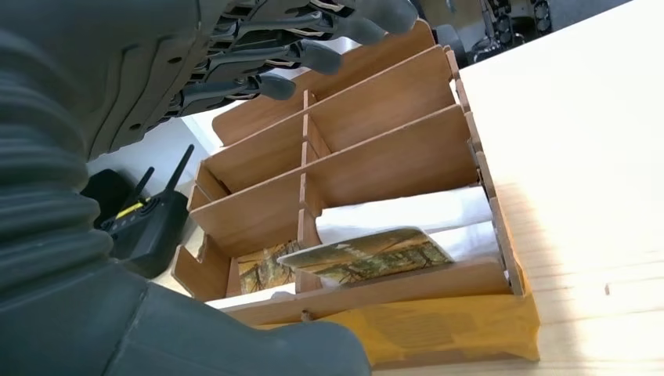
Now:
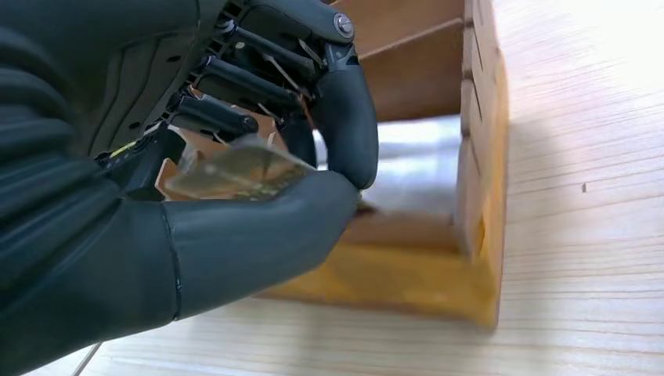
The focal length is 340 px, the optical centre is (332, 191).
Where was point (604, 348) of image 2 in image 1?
out of view
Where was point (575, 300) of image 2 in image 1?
out of view
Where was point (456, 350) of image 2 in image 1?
out of view
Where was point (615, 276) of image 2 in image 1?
out of view
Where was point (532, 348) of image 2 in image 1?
out of view
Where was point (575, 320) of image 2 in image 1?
out of view
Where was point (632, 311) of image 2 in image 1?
out of view
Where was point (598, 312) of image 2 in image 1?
out of view
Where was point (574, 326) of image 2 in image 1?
out of view
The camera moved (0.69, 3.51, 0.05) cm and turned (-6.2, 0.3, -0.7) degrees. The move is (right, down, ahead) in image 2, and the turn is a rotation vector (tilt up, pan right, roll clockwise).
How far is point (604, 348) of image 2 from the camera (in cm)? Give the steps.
In image 1: out of view, so can't triangulate
Estimated depth: about 12.7 cm
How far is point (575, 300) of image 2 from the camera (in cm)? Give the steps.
In image 1: out of view, so can't triangulate
Estimated depth: about 14.2 cm
